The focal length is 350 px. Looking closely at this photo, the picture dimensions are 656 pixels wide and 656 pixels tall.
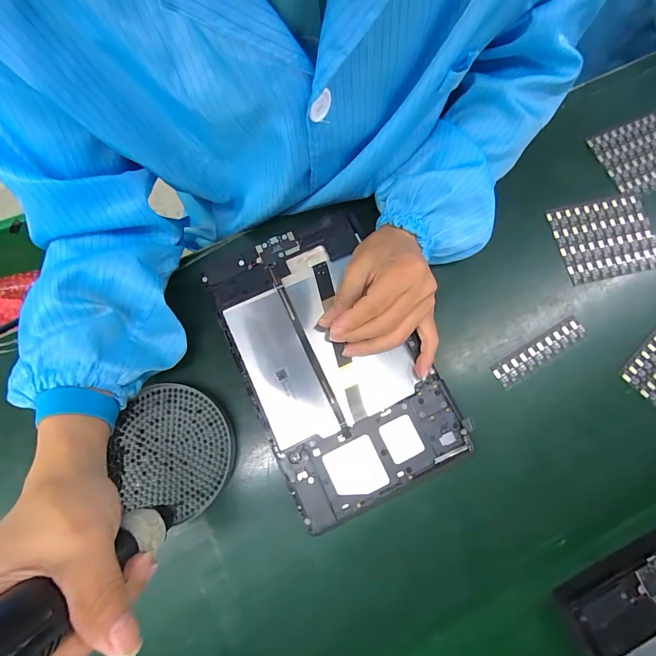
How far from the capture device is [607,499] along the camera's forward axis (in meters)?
0.308

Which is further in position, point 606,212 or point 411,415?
point 606,212

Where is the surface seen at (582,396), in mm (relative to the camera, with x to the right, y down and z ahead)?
(241, 65, 333)

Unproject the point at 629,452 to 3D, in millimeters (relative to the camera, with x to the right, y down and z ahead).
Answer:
(273, 113, 319)

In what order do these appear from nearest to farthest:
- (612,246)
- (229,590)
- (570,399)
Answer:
(229,590), (570,399), (612,246)

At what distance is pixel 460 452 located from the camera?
0.946 feet

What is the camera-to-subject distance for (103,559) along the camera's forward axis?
0.175 meters

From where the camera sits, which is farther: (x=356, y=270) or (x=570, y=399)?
(x=570, y=399)

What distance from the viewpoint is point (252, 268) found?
0.326 meters

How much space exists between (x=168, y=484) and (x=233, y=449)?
0.196ft

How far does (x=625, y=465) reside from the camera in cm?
31.5

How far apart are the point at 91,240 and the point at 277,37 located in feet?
0.687

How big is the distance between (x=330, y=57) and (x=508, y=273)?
265mm

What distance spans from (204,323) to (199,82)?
7.98 inches

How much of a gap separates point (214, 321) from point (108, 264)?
4.27 inches

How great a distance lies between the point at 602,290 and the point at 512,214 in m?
0.117

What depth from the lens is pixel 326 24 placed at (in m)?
0.188

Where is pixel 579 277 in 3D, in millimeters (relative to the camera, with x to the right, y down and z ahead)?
(253, -51, 354)

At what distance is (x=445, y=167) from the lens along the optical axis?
0.306 m

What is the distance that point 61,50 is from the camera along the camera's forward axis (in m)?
0.199

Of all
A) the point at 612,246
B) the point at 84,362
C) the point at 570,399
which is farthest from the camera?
the point at 612,246

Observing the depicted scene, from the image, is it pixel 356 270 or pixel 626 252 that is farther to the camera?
pixel 626 252

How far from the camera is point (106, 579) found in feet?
0.562
